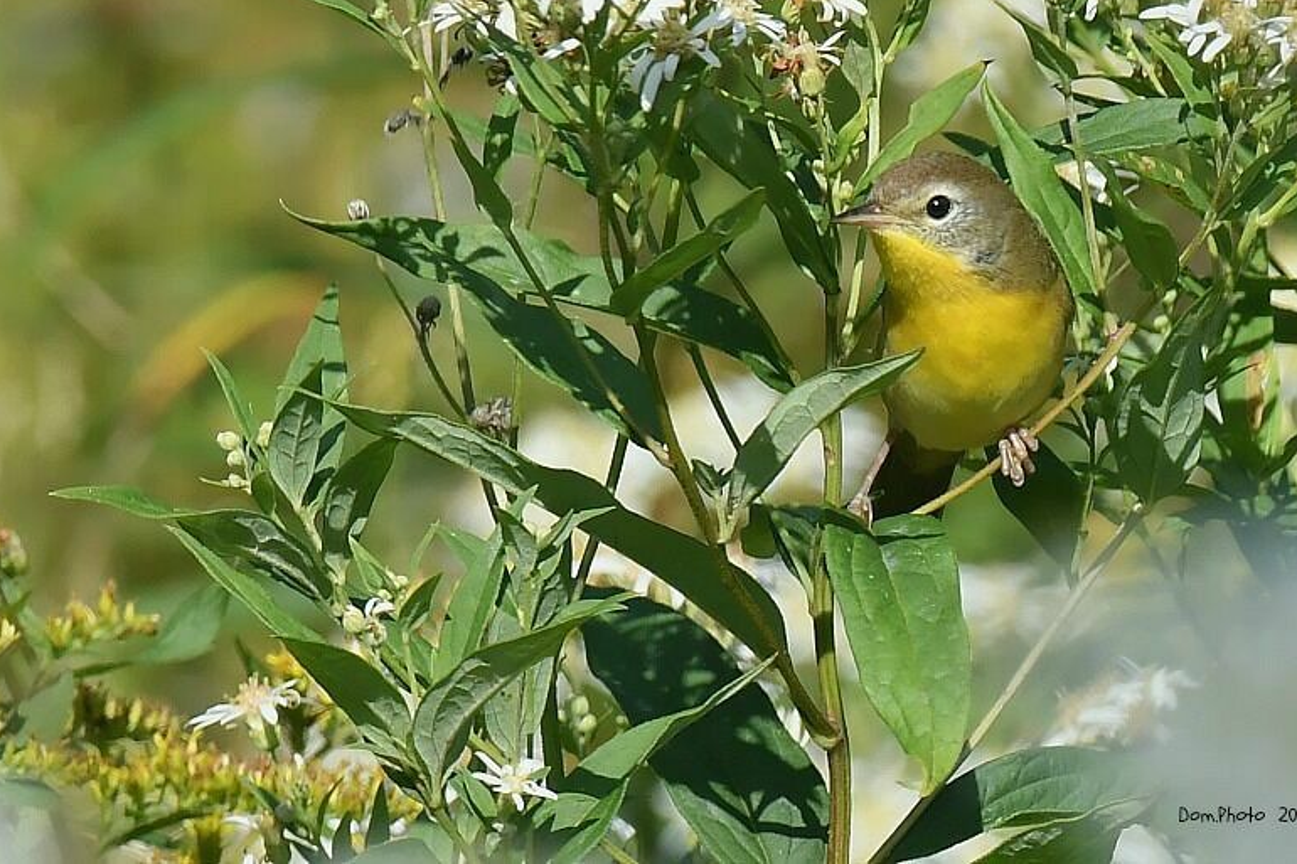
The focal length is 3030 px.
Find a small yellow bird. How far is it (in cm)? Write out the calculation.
Location: (960, 322)
Endpoints: (947, 485), (957, 154)
Span in the image = √((957 − 947)² + (485 − 154)²) = 331 px
Physical span ≈ 6.9 cm
Distance = focal length × physical span / span in the image = 3030 × 6.9 / 331 = 63.2 cm
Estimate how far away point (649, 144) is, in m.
0.502
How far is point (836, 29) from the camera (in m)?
0.536
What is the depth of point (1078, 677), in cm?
61.4
